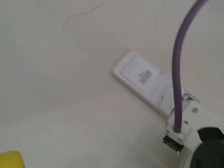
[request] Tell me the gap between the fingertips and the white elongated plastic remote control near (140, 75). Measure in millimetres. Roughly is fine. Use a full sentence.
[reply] The gap between the jaw tips and the white elongated plastic remote control near (140, 75) is about 254 mm.
